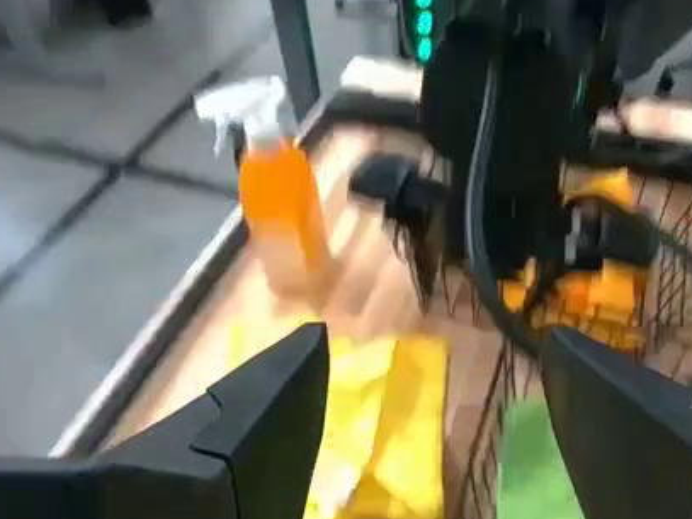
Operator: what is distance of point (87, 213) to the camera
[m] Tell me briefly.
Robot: Roughly 2.30 m from the viewpoint.
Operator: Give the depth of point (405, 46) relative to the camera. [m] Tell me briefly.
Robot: Estimated at 2.51 m.
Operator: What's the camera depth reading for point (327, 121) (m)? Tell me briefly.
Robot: 0.90 m or so.
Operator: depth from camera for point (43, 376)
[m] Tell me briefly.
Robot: Approximately 1.79 m.
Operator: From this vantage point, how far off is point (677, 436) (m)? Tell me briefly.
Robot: Maybe 0.06 m.
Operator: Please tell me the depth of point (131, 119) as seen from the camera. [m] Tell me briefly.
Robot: Its depth is about 2.74 m.
